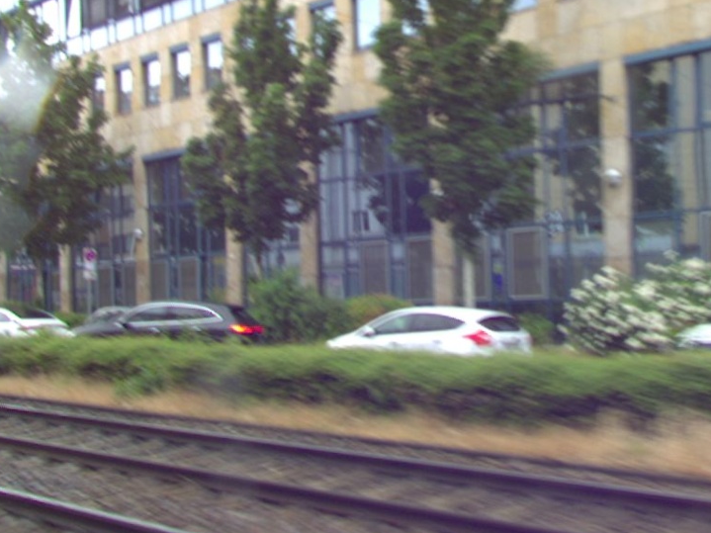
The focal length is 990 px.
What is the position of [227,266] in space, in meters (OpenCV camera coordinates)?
(-3.93, 0.01, 30.74)

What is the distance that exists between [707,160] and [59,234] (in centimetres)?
2496

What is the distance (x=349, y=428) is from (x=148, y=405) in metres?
3.52

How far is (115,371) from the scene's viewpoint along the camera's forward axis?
14840 millimetres

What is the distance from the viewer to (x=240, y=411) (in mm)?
12570

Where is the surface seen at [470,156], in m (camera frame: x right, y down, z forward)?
(2.27, -2.10, 19.55)

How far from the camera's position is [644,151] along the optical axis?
2156cm

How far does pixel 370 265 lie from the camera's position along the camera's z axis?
1061 inches

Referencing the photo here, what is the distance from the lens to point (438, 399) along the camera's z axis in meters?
10.5

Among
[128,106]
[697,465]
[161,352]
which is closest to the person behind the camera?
[697,465]

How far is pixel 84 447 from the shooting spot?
11.8m

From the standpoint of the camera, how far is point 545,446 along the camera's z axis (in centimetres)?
917

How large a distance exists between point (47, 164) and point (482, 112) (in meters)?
15.9

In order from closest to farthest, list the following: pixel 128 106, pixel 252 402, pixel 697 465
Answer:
pixel 697 465 → pixel 252 402 → pixel 128 106

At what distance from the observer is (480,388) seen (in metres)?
10.1

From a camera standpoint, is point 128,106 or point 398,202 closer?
point 398,202

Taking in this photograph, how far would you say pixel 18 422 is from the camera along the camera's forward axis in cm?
1367

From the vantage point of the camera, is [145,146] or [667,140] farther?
[145,146]

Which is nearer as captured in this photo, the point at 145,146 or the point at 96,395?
the point at 96,395

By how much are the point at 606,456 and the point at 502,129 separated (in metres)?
12.8

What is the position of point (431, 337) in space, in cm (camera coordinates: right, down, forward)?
(136, 123, 1748)

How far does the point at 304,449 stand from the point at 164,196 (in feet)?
77.5

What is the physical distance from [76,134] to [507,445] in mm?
27699
